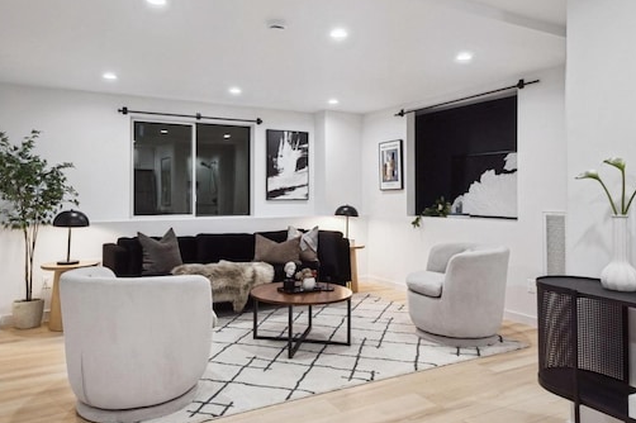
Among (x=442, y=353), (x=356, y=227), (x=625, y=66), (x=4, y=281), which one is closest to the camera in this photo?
(x=625, y=66)

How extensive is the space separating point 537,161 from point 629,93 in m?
2.51

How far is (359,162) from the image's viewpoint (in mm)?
7046

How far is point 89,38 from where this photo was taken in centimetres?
356

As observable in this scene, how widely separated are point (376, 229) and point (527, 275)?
7.87 ft

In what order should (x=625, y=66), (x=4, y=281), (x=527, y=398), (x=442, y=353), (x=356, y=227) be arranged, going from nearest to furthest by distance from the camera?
(x=625, y=66)
(x=527, y=398)
(x=442, y=353)
(x=4, y=281)
(x=356, y=227)

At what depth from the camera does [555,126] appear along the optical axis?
4.55 m

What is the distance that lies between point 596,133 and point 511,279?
281 cm

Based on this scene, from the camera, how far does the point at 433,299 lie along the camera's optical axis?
13.6 feet

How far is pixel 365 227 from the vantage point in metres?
7.02

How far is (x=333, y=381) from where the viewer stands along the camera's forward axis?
327 cm

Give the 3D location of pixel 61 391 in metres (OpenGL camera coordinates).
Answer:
(-1.69, -1.18, -3.09)

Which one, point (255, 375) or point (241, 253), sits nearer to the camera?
point (255, 375)

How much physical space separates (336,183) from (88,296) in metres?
4.62

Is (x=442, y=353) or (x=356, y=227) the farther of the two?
(x=356, y=227)

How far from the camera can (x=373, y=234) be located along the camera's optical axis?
6.93 meters

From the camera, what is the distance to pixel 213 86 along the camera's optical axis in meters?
5.22

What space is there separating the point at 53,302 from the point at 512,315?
4.62m

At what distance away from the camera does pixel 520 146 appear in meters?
4.94

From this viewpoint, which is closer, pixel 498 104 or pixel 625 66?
pixel 625 66

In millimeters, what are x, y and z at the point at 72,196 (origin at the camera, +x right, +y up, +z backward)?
(-2781, 166, -5276)

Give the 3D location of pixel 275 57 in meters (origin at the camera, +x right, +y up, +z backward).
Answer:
(-0.38, 1.36, -4.14)

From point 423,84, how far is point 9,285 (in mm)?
4893
